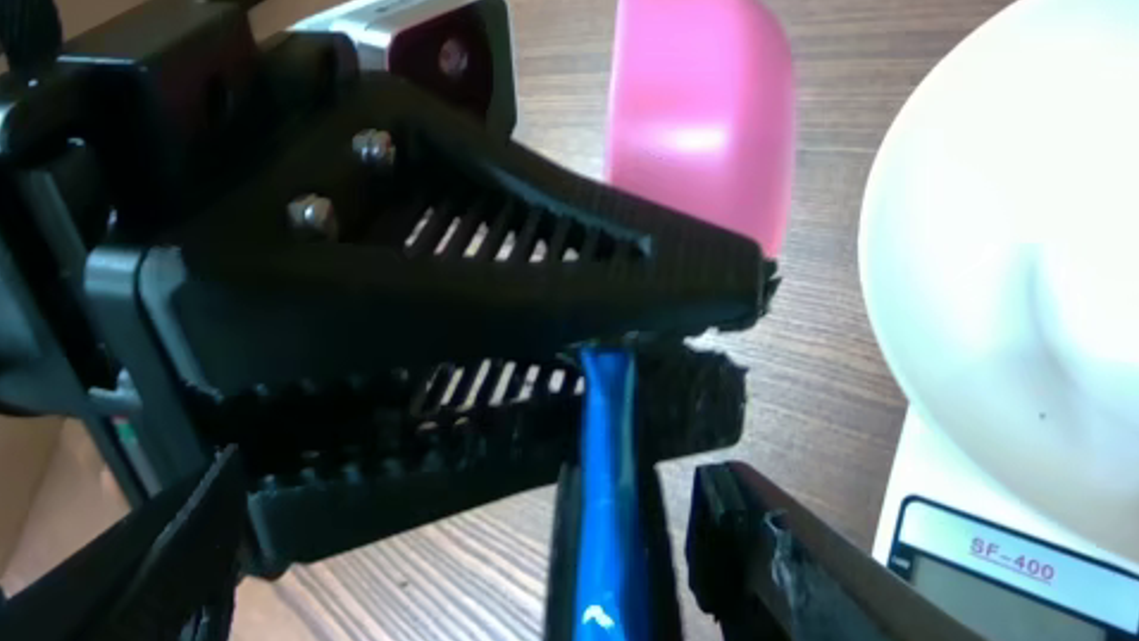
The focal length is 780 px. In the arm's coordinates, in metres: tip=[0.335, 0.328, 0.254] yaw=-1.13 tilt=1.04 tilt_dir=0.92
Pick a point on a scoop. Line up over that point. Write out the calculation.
Scoop: at (701, 96)
Going straight down, the gripper lands at: (910, 549)
Gap right in the image ~ 0.025 m (measured in the arm's xy plane; from this camera angle, the point appears left of the landing spot)
Gap up in the image ~ 0.063 m
Image right, in the arm's axes = (cos(yaw), sin(yaw)) = (cos(-1.13), sin(-1.13)) = (0.427, -0.904)
Image up, in the arm's axes = (-sin(yaw), cos(yaw)) = (0.904, 0.427)
Move = gap right * image right + gap up * image up = 0.025 * (0.427, -0.904) + 0.063 * (0.904, 0.427) = (0.068, 0.004) m
Goal = tip + move = (0.335, 0.328) + (0.068, 0.004) = (0.403, 0.332) m
Length of the move = sqrt(0.068**2 + 0.004**2) = 0.068 m
Lined up before moving (within 0.02 m)? 0.068 >= 0.02, so no
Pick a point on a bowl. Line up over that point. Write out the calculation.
Bowl: at (1059, 263)
Going straight down, the gripper lands at: (910, 549)
Gap right in the image ~ 0.067 m
Gap up in the image ~ 0.086 m
Image right, in the arm's axes = (cos(yaw), sin(yaw)) = (cos(-1.13), sin(-1.13)) = (0.427, -0.904)
Image up, in the arm's axes = (-sin(yaw), cos(yaw)) = (0.904, 0.427)
Move = gap right * image right + gap up * image up = 0.067 * (0.427, -0.904) + 0.086 * (0.904, 0.427) = (0.106, -0.024) m
Goal = tip + move = (0.335, 0.328) + (0.106, -0.024) = (0.441, 0.304) m
Length of the move = sqrt(0.106**2 + (-0.024)**2) = 0.109 m
Lined up before moving (within 0.02 m)? 0.109 >= 0.02, so no
